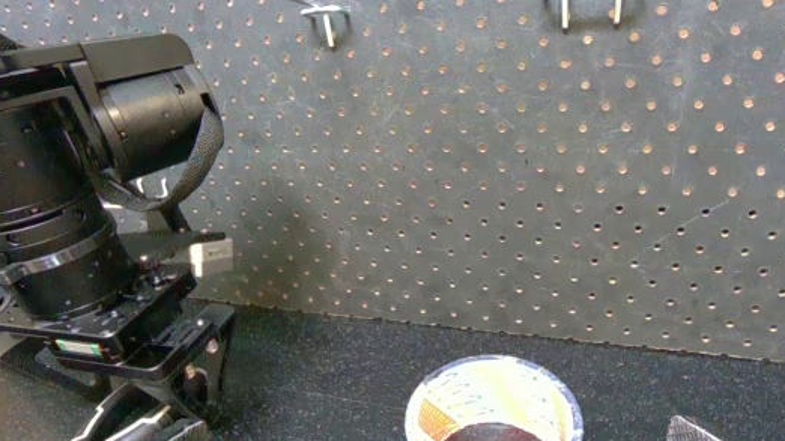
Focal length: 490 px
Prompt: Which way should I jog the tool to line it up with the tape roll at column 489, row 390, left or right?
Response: Right, as far as I can tell.

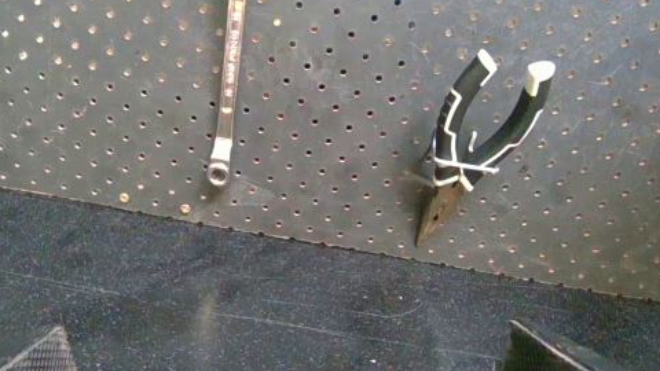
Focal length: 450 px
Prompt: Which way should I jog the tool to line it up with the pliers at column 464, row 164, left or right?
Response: Right, as far as I can tell.

